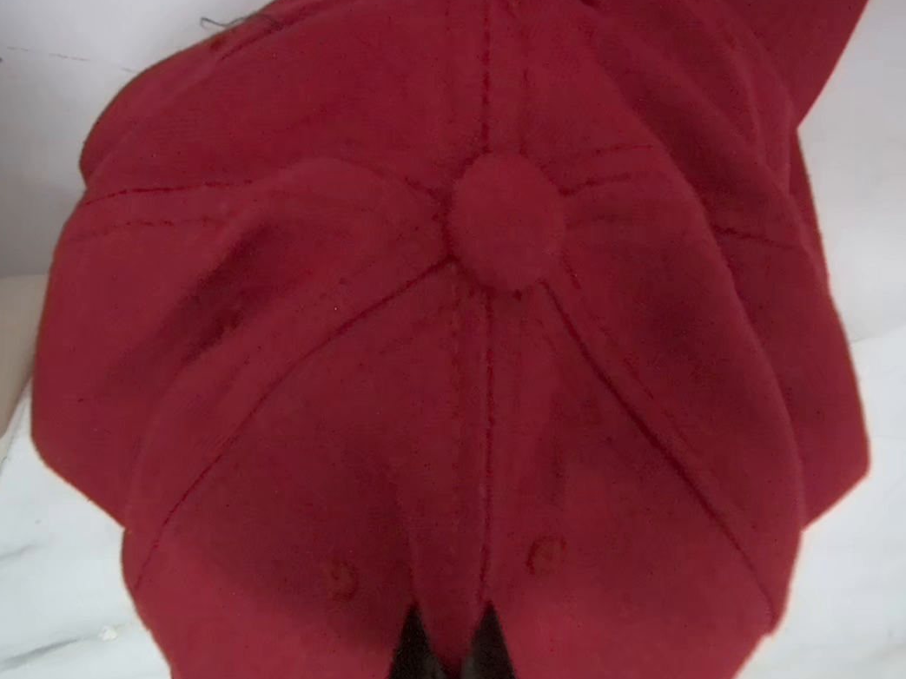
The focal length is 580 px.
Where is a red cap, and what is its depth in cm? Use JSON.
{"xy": [445, 350], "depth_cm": 9.4}
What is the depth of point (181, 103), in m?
0.115
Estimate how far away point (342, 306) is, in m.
0.097
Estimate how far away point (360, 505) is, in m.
0.091
